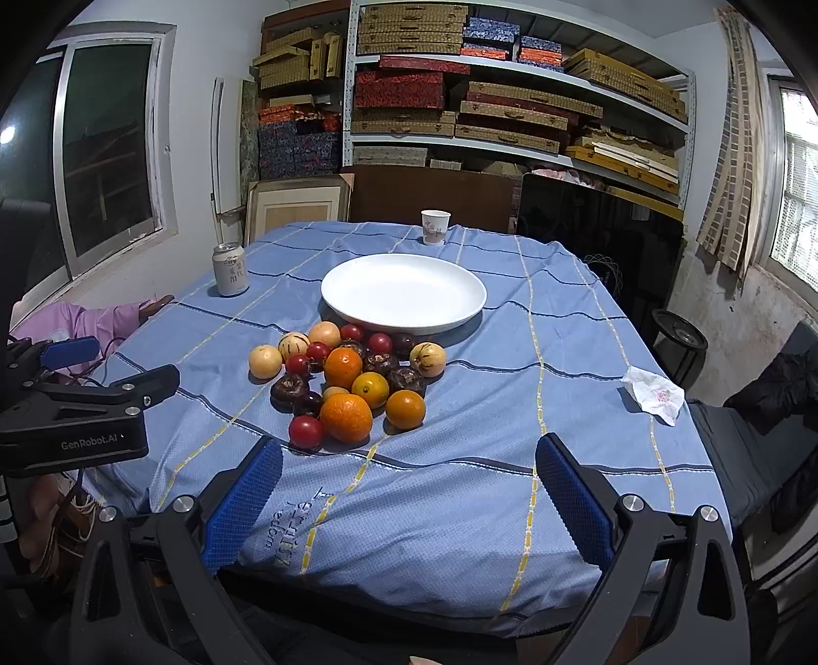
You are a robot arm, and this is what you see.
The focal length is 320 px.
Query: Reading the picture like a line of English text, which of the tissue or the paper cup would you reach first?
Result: the paper cup
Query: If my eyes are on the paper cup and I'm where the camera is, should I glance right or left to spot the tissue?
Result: right
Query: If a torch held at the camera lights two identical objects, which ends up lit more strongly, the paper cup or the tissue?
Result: the tissue
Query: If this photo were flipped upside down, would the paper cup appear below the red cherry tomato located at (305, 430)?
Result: yes
